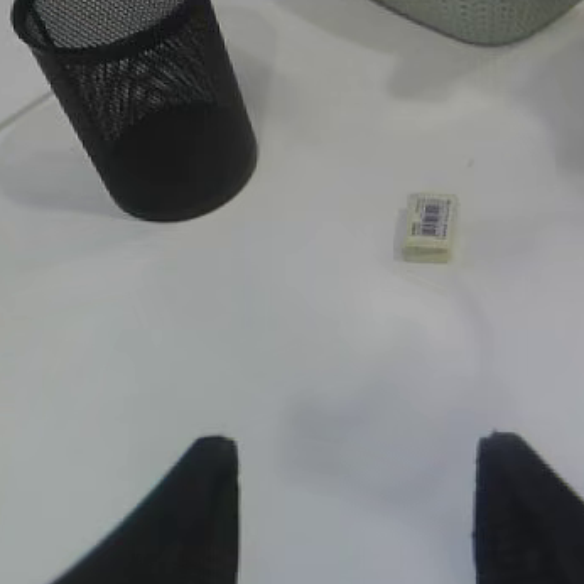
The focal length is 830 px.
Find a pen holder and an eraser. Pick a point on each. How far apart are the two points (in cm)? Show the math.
Pen holder: pixel (135, 75), depth ≈ 34.3 cm
Eraser: pixel (427, 227), depth ≈ 36.9 cm
Gap across the image ≈ 13.8 cm
Depth gap = 36.9 − 34.3 = 2.6 cm
Straight-line distance = √(gap across the image² + depth gap²) = √(13.8² + 2.6²) = 14.0 cm
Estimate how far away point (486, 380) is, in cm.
33.1
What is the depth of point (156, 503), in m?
0.096
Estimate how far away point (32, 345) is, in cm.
37.5
